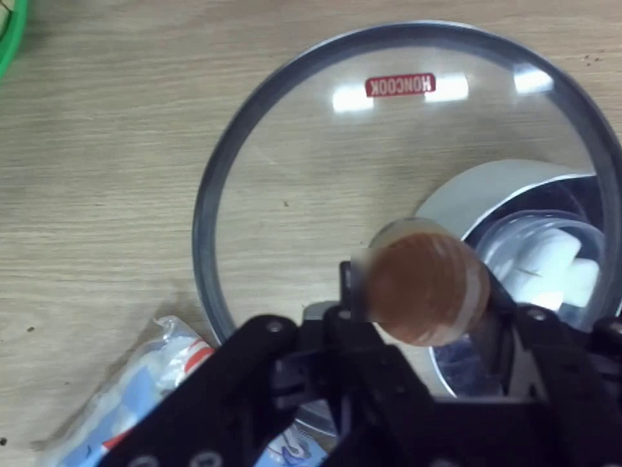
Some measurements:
Does the spot at <306, 204> or the spot at <356, 272> sit farther from the camera?

the spot at <306, 204>

For the log: distance between the spot at <2, 111> and the spot at <356, 272>?

26.0 centimeters

Give me the range from the camera to the spot at <499, 235>.

28.4 centimeters

What's the camera depth reading for the spot at <2, 111>?

29.5 centimeters

Who's closer to the camera, the spot at <172, 124> or the spot at <303, 432>?

the spot at <172, 124>

